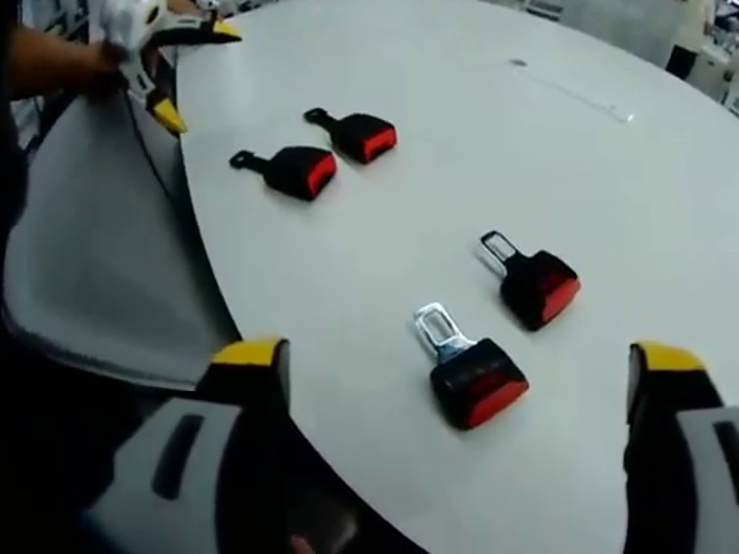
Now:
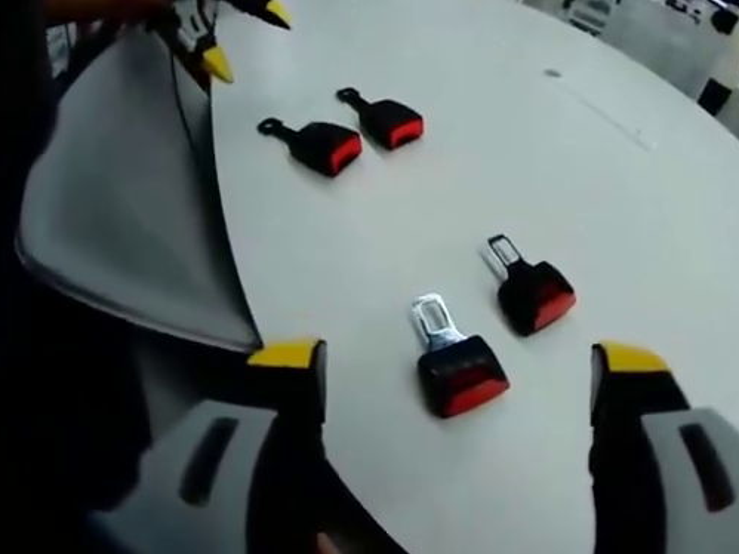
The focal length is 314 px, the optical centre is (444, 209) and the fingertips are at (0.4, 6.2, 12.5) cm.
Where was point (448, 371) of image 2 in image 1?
[463, 380]
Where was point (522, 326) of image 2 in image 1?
[530, 321]
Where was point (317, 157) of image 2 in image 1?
[293, 183]
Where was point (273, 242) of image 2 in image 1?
[260, 275]
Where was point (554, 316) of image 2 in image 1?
[561, 305]
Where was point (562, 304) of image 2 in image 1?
[567, 291]
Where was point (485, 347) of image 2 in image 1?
[497, 349]
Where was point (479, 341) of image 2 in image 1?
[489, 344]
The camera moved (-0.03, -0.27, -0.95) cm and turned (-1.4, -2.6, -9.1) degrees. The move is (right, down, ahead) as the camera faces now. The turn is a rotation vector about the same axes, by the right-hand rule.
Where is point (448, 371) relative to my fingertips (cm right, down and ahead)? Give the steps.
Same point in image 1: (463, 380)
Lens distortion: too large to triangulate
Depth by eye ≈ 17.3 cm
Right of the camera ≈ 0.2 cm
Down from the camera ≈ 9.9 cm
Offset = (right, down, depth) - fingertips = (0.2, 9.9, 17.3) - (0.4, 6.2, 12.5) = (-0.2, 3.7, 4.8) cm
If I closed now, would that point be between the fingertips? no
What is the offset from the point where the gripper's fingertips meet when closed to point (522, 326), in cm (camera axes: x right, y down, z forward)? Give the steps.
Same point in image 1: (530, 321)
Lens distortion: small
With the camera's turn undone = (530, 321) rotated by (1.4, 2.6, 9.1) degrees = (526, 327)
Shift in x = 526 - 522 = 4 px, too small to triangulate
Depth by eye ≈ 21.8 cm
Right of the camera ≈ 5.8 cm
Down from the camera ≈ 8.8 cm
Offset = (right, down, depth) - fingertips = (5.8, 8.8, 21.8) - (0.4, 6.2, 12.5) = (5.4, 2.6, 9.3) cm
If I closed now, would that point be between the fingertips? no
